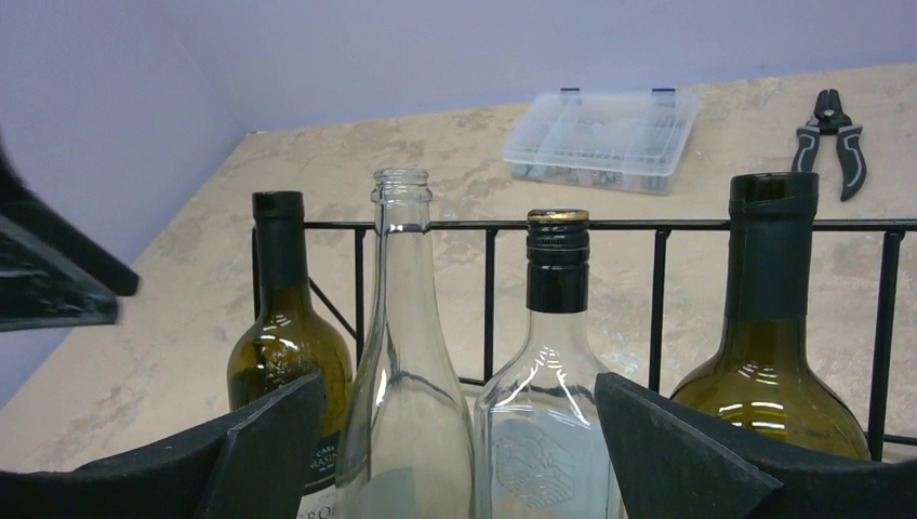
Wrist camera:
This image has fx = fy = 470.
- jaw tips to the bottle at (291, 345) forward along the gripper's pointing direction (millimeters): 92
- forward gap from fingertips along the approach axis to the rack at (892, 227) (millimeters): 58
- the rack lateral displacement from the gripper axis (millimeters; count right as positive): 170
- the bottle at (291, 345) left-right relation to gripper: left
